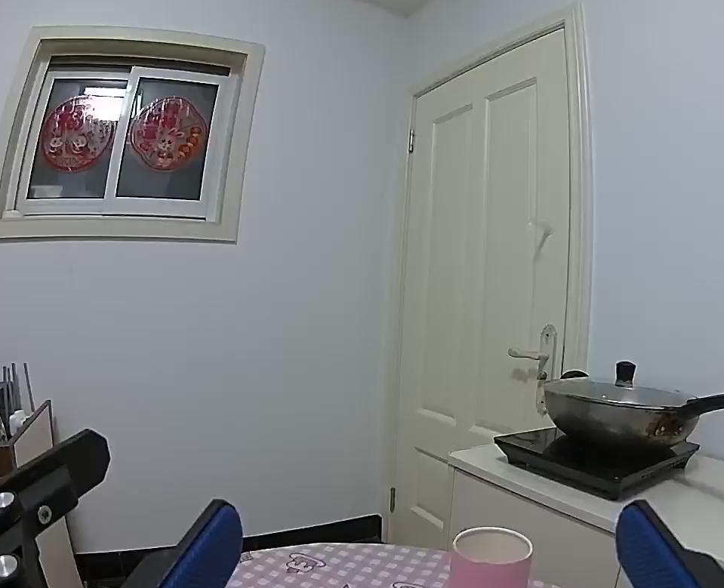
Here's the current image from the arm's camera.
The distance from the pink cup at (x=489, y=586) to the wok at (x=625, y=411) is 42.6 centimetres.
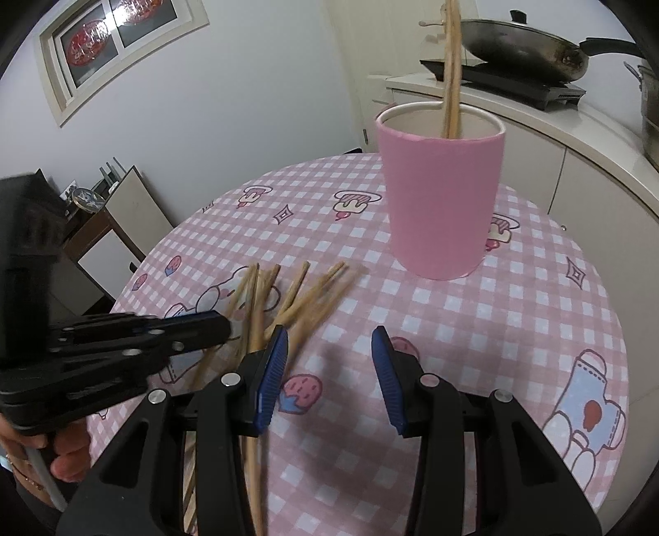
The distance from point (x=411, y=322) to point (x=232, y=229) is 22.6 centimetres.
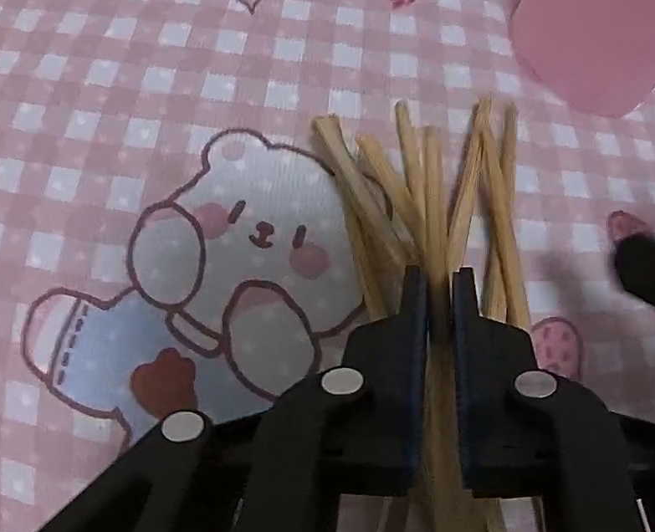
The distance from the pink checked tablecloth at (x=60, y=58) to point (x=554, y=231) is 20.5 centimetres.
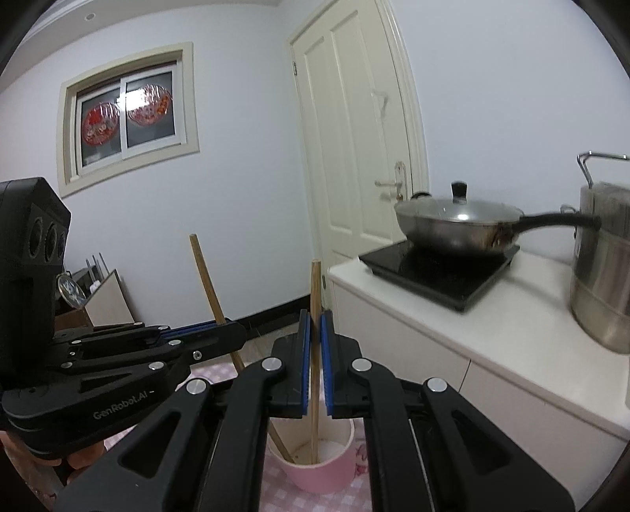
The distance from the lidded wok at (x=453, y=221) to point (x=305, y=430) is 38.7 centimetres.
